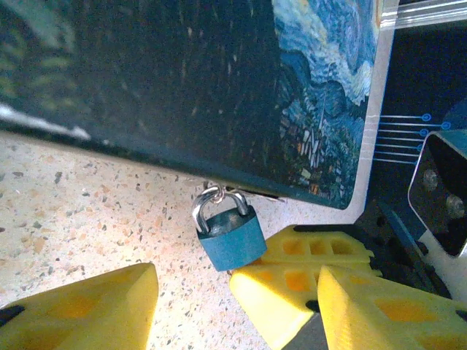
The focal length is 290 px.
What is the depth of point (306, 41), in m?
0.087
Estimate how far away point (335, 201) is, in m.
0.129
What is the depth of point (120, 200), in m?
0.124
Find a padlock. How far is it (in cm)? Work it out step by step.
Location: (230, 237)
Endpoints: (197, 236), (257, 216)
Span in the image = sqrt((257 - 197)^2 + (236 - 216)^2) = 63 px
True span ≈ 2.6 cm
Depth = focal length * true span / span in the image = 290 * 2.6 / 63 = 12.0 cm
